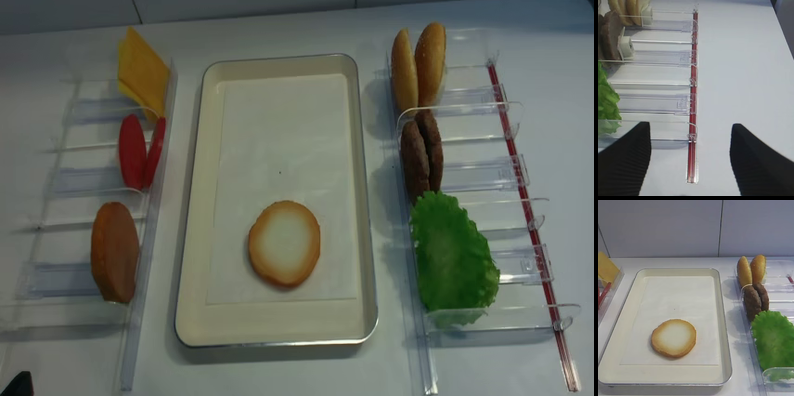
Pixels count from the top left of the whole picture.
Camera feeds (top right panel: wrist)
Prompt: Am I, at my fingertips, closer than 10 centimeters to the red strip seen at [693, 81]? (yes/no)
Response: no

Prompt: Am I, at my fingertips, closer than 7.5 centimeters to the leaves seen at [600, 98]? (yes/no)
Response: no

